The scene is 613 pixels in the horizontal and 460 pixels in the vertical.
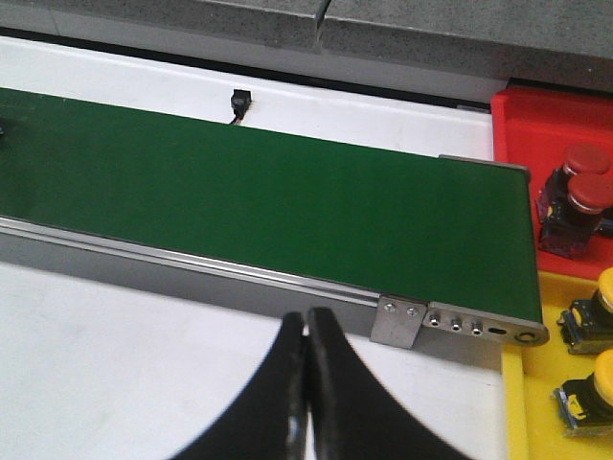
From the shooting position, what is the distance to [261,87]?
59.7cm

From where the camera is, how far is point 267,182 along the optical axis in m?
0.396

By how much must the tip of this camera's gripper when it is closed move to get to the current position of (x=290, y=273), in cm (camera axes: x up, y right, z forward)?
(-0.8, -1.2, 22.4)

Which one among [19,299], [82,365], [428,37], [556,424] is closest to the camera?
[556,424]

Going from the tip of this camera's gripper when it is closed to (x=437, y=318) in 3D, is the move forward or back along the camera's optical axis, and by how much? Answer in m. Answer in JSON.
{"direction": "forward", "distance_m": 0.212}

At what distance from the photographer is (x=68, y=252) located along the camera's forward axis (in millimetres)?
393

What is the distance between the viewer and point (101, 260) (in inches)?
15.35

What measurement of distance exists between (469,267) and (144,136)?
0.300m

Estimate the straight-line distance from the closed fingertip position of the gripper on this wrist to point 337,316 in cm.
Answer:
26.0

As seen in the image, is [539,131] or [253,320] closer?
[253,320]

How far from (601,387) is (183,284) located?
0.302 metres

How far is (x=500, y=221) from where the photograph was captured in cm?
37.2

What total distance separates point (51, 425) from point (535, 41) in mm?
558

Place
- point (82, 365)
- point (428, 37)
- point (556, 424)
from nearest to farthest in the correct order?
point (556, 424) → point (82, 365) → point (428, 37)

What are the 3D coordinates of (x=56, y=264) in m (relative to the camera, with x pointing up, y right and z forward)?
(-0.040, -0.216, 0.416)

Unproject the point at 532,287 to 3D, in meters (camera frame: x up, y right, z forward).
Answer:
(-0.049, 0.161, 0.334)

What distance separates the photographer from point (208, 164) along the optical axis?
0.408 metres

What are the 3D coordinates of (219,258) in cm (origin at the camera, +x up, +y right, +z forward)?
(-2.9, -6.2, 34.7)

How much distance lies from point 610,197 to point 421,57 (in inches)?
9.77

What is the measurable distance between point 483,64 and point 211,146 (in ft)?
1.023

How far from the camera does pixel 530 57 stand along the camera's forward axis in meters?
0.497

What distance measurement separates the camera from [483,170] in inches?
16.07

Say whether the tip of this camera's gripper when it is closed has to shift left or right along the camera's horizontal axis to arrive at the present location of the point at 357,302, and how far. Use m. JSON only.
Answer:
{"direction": "right", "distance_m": 0.036}

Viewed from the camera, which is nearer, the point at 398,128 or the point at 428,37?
the point at 428,37

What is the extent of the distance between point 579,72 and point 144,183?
0.450m

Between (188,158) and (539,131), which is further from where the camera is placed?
(539,131)

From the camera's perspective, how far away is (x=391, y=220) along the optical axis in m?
0.372
